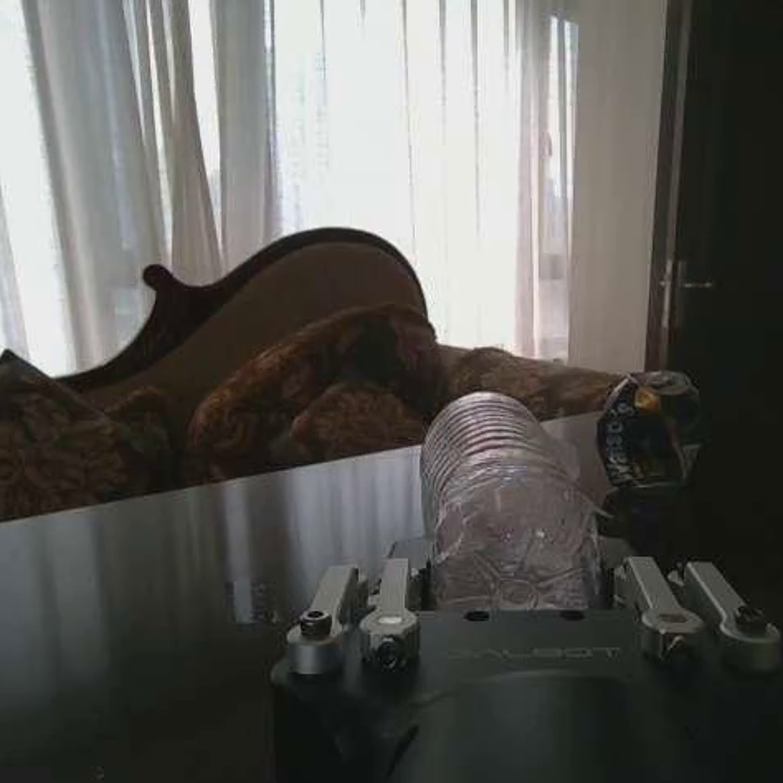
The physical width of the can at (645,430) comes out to 8.8 cm.
